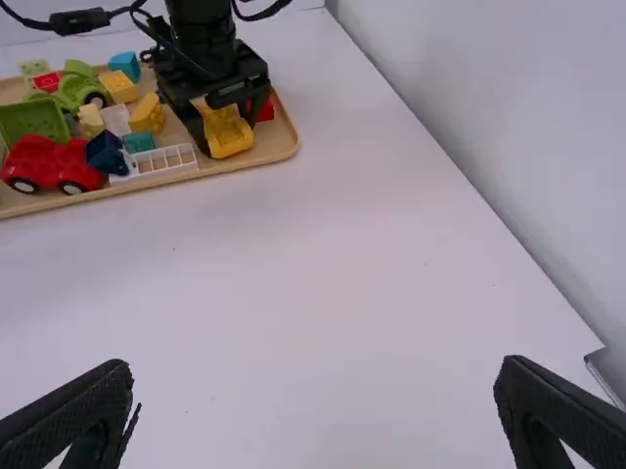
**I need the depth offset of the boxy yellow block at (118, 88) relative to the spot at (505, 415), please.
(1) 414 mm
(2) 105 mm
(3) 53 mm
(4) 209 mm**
1

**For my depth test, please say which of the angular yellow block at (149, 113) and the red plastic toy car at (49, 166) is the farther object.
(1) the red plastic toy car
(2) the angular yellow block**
2

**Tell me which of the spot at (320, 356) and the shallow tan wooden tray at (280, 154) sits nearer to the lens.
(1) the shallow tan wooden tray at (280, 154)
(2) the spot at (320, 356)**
2

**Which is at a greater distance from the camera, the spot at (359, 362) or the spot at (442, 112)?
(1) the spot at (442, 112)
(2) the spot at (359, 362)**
1

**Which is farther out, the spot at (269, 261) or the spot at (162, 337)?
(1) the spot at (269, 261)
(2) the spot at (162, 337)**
1

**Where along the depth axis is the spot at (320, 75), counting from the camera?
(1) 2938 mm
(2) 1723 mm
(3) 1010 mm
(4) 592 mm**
4

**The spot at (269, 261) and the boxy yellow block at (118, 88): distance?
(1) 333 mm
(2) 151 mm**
1

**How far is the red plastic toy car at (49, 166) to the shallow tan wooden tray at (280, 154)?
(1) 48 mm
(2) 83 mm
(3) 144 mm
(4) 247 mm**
4

